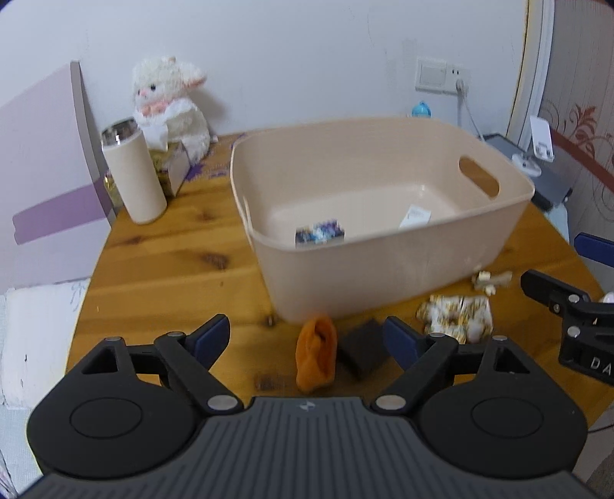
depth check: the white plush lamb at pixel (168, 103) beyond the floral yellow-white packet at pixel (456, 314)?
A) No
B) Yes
B
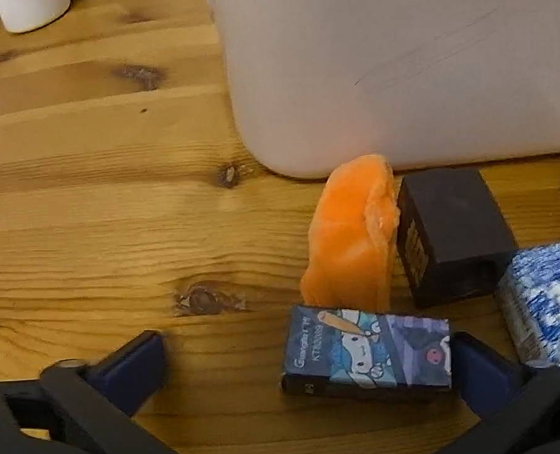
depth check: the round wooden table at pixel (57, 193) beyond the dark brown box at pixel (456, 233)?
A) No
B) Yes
B
